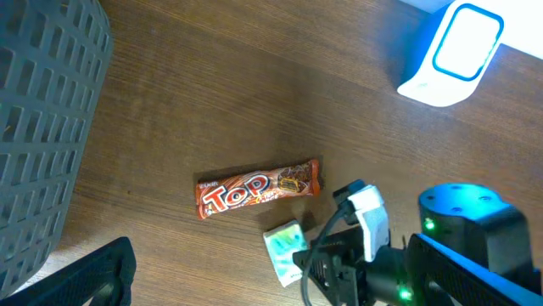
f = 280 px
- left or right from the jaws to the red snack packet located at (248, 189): left
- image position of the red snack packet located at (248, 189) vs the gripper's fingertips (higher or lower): higher
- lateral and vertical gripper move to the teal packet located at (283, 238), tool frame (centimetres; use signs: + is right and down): (+1.6, +20.5)
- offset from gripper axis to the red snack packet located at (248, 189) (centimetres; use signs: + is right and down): (-3.4, +14.0)
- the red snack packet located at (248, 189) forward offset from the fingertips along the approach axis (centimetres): 25.0
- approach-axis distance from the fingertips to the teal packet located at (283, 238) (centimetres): 22.6
